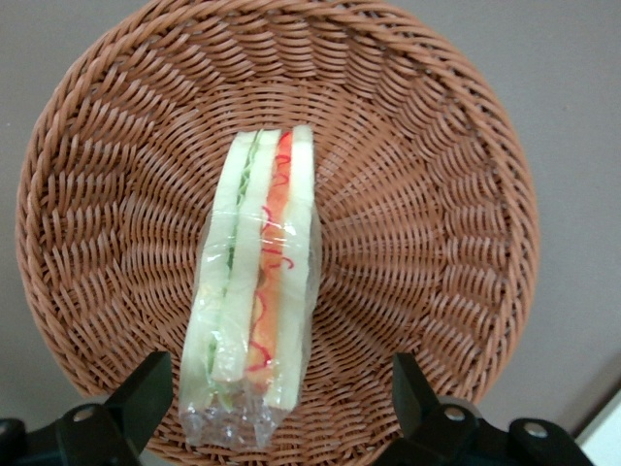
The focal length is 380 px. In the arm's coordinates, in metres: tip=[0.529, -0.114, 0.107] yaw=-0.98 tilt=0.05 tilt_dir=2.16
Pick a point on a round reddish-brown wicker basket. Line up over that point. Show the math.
Round reddish-brown wicker basket: at (437, 213)
Where the gripper would land: (285, 358)
Error right in the image ≈ 0.090 m
Error up in the image ≈ 0.054 m
Image right, in the arm's axes = (cos(yaw), sin(yaw)) = (cos(-0.98), sin(-0.98)) = (0.557, -0.830)
Image up, in the arm's axes = (-sin(yaw), cos(yaw)) = (0.830, 0.557)
Move = error right · image right + error up · image up = 0.090 · (0.557, -0.830) + 0.054 · (0.830, 0.557) = (0.095, -0.045) m
New position = tip + move = (0.529, -0.114) + (0.095, -0.045) = (0.624, -0.159) m
Distance to move = √(0.095² + (-0.045)²) = 0.105 m
Already lined up (within 0.02 m)? 0.105 ≥ 0.02, so no
